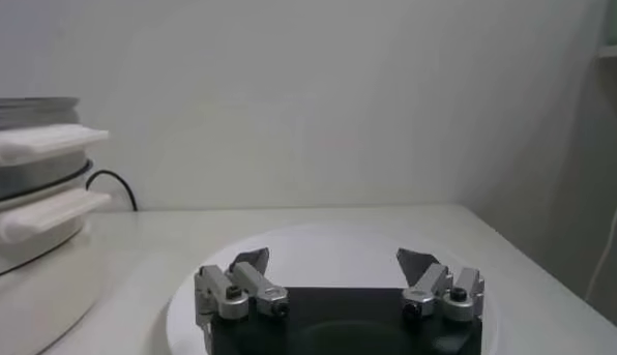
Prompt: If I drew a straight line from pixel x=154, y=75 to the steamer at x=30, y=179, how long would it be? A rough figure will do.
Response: 37 cm

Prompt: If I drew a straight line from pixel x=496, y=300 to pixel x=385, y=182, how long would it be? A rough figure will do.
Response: 31 cm

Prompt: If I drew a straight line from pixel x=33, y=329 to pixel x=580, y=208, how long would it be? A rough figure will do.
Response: 83 cm

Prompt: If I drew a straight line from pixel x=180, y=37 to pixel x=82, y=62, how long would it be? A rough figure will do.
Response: 18 cm

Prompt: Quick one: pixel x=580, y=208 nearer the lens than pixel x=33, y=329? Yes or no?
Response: No

